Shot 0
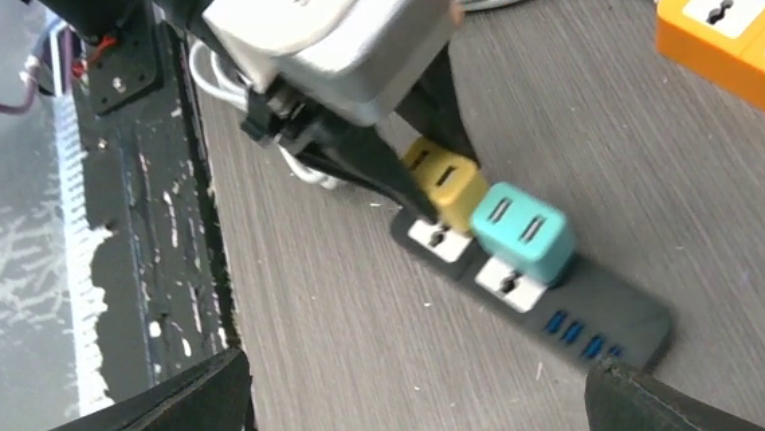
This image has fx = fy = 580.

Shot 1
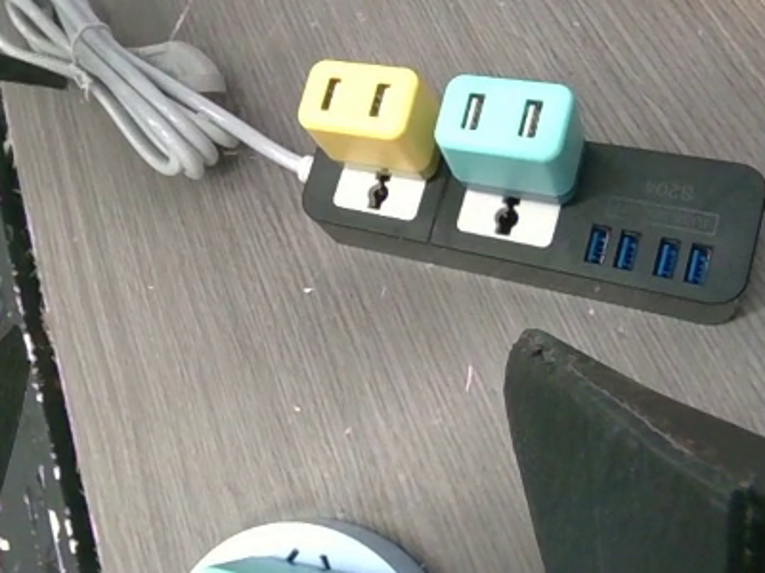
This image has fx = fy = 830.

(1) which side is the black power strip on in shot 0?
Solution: right
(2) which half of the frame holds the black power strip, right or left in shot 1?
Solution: right
